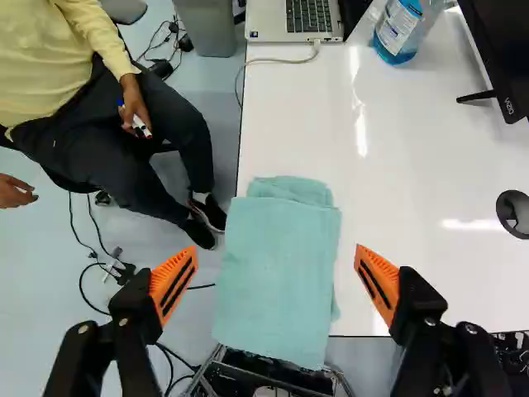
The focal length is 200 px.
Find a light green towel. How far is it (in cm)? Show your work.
Position in the image: (279, 264)
Edges: (267, 357), (297, 176)
Size in the image = √((297 − 267)² + (357 − 176)²) = 183 px
Actual size ≈ 27.5 cm
Depth = focal length × actual size / size in the image = 200 × 27.5 / 183 = 30.1 cm
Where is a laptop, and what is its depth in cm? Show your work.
Position in the image: (306, 18)
Edges: (245, 21), (358, 21)
Size in the image = 358 − 245 = 113 px
Actual size ≈ 24.8 cm
Depth = focal length × actual size / size in the image = 200 × 24.8 / 113 = 43.9 cm
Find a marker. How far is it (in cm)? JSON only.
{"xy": [141, 125], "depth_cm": 59.5}
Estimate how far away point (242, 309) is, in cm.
28.3
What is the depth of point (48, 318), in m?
1.000
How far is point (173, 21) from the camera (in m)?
1.573
